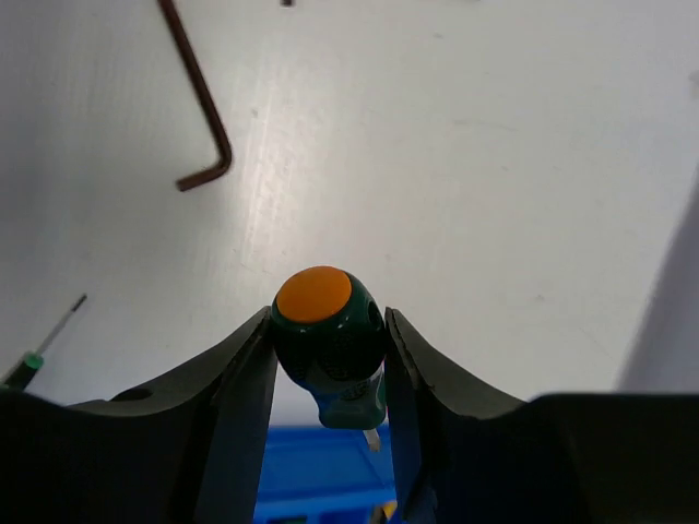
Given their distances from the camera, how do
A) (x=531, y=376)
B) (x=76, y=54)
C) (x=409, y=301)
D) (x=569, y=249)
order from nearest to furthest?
(x=76, y=54), (x=409, y=301), (x=569, y=249), (x=531, y=376)

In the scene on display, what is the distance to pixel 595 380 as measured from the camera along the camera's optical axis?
1.578ft

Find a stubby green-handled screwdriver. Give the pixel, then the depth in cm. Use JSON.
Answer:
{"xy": [328, 355], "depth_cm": 11.9}

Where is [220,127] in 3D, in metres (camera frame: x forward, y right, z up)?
(0.264, -0.080, 0.088)

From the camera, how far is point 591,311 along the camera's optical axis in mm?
444

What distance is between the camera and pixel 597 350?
46.7cm

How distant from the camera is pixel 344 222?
1.031 feet

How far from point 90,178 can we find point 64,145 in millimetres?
21

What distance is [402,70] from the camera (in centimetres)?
29.8

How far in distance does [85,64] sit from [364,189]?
0.18 meters

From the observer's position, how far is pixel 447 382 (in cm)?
8.4

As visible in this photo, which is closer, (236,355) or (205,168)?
(236,355)

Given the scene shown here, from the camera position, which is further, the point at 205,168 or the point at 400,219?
the point at 400,219

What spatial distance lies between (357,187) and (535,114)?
6.54 inches

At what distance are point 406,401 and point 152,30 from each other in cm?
25.4

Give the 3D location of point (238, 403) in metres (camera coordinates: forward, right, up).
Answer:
(0.086, -0.023, -0.027)

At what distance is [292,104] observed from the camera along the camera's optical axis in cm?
27.7

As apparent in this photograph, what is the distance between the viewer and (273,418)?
34.2 cm
